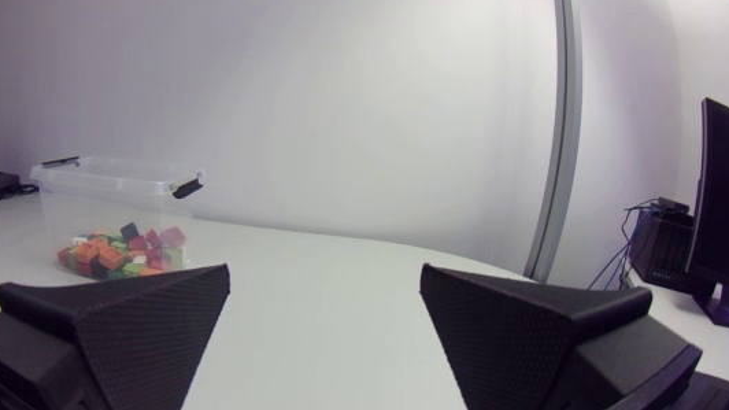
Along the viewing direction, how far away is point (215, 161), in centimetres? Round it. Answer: 74 centimetres
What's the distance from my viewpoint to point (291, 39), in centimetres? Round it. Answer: 69 centimetres
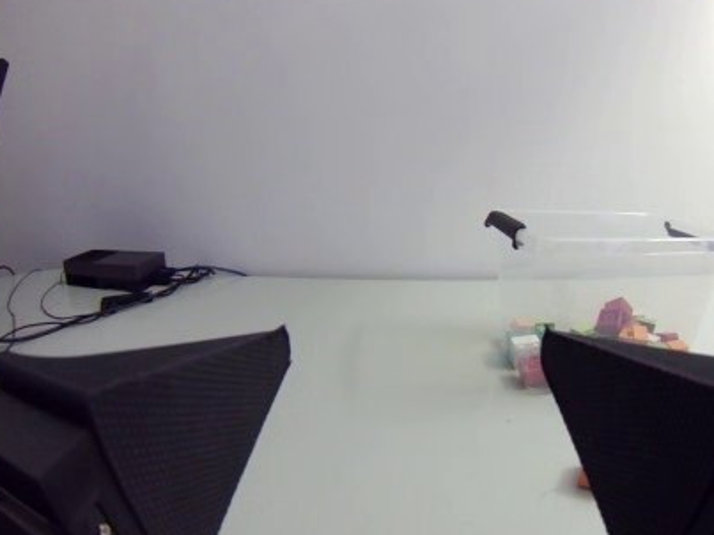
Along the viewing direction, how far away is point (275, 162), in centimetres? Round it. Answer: 77 centimetres
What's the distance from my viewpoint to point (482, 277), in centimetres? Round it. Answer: 79 centimetres
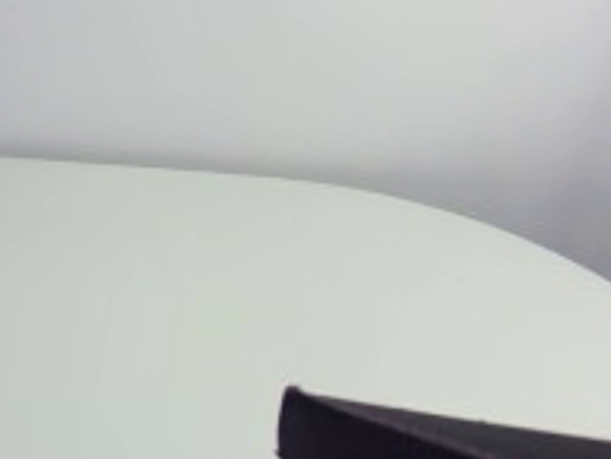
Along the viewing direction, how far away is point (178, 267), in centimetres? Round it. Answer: 60 centimetres
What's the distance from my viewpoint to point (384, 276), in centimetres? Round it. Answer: 65 centimetres
